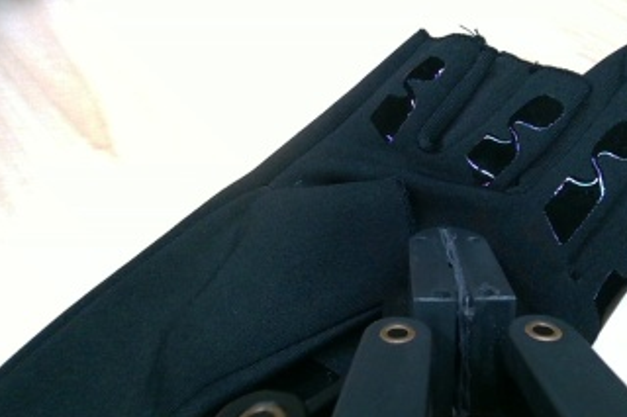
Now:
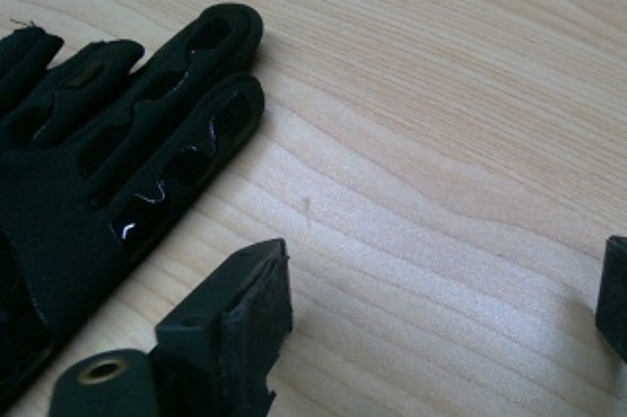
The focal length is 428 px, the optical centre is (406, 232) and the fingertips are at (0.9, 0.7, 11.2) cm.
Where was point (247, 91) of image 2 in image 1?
out of view
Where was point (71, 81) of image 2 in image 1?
[526, 112]
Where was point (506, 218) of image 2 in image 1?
out of view
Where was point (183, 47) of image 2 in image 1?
out of view
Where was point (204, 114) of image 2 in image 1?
out of view
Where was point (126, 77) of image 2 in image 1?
[569, 114]
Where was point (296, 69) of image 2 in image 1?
out of view
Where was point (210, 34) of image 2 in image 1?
out of view
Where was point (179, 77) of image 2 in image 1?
out of view
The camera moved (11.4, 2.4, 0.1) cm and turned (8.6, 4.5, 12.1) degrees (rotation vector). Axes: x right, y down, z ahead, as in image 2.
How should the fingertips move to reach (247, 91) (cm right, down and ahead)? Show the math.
In image 1: out of view, so can't triangulate
Estimated depth: about 12.7 cm
Right of the camera = (x - centre x) * depth / focal length = (247 - 406) * 12.7 / 428 = -4.7 cm
Down from the camera = (y - centre y) * depth / focal length = (91 - 232) * 12.7 / 428 = -4.2 cm
From the fingertips = (right, down, depth) - fingertips = (-4.7, -4.2, 12.7) - (0.9, 0.7, 11.2) = (-5.6, -4.9, 1.5) cm
Would closing now pinch that exact spot? no
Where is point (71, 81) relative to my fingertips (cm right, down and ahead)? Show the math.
In image 1: (526, 112)
Lens distortion: small
With the camera's turn undone = (526, 112) rotated by (-8.6, -4.5, -12.1) degrees = (468, 162)
Parallax in x = 468 - 71 = 397 px
Pixels from centre = 468 - 406 = 62 px
Depth = (focal length * move right - pixels from centre * move ahead) / parallax = (428 * 11.4 - 62 * 0.1) / 397 = (4879.2 - 6.2) / 397 = 4873 / 397 = 12.3 cm
Right of the camera: about -9.8 cm
Down from the camera: about -4.4 cm
From the fingertips = (right, down, depth) - fingertips = (-9.8, -4.4, 12.3) - (0.9, 0.7, 11.2) = (-10.7, -5.1, 1.1) cm
Would closing now pinch that exact spot? no
